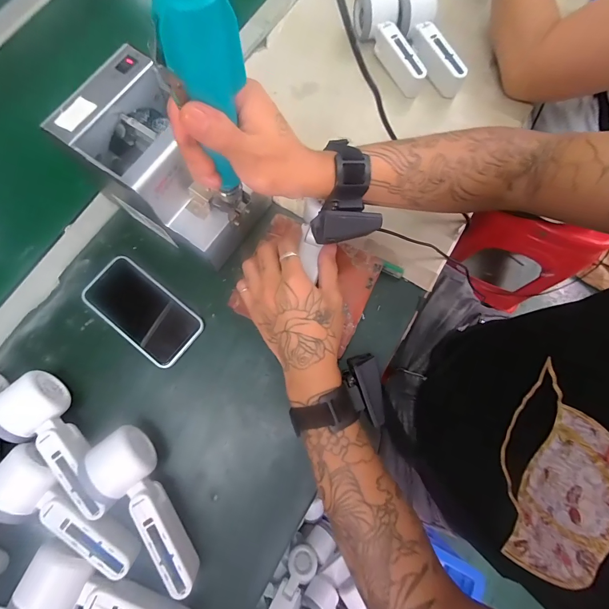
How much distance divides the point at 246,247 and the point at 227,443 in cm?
23.9

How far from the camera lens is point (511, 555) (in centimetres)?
28.3

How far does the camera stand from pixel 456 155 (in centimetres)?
32.4

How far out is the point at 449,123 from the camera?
48.6 centimetres

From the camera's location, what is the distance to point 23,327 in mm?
398

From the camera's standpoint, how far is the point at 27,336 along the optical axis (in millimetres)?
397

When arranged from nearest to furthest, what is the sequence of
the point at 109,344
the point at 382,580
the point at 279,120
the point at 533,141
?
1. the point at 279,120
2. the point at 382,580
3. the point at 533,141
4. the point at 109,344

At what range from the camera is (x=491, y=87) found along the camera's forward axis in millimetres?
494

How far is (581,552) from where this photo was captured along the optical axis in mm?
228

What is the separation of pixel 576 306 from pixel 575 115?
39.3 centimetres

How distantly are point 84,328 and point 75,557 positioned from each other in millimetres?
233

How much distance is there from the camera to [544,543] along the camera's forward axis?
0.865 ft

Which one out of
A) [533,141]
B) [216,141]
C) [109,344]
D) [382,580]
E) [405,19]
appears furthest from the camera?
[405,19]

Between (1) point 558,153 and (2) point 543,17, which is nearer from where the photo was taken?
(1) point 558,153

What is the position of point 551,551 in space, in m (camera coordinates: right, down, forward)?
(0.178, 0.178, 0.257)

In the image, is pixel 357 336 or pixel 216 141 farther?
pixel 357 336

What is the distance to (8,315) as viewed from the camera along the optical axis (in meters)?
0.398

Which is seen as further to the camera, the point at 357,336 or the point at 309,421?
the point at 357,336

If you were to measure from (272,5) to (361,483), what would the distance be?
67.2 centimetres

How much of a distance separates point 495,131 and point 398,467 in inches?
17.58

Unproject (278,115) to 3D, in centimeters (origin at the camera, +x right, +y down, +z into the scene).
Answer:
(-2.1, -14.9, 26.0)

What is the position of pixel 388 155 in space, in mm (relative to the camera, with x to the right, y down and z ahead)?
(80, -142, 318)

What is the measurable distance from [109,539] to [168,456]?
0.279 ft
